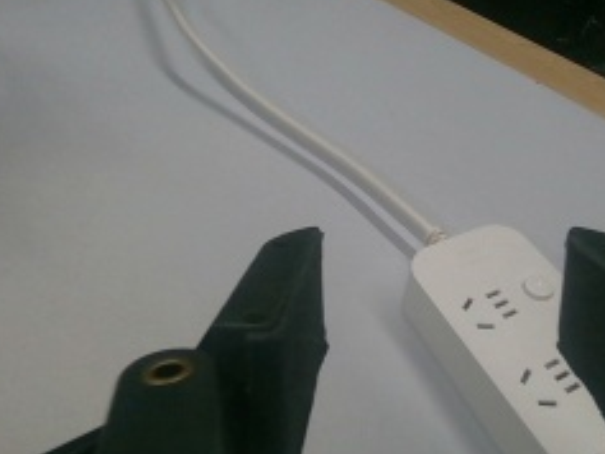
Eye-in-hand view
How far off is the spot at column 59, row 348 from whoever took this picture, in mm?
267 millimeters.
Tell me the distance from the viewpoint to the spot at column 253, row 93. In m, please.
0.395 meters.
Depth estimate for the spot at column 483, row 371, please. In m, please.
0.219 meters.
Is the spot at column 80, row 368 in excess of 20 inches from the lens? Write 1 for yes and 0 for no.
0
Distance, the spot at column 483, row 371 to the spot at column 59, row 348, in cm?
18.8 centimeters.
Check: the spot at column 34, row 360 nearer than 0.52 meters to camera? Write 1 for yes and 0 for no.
1
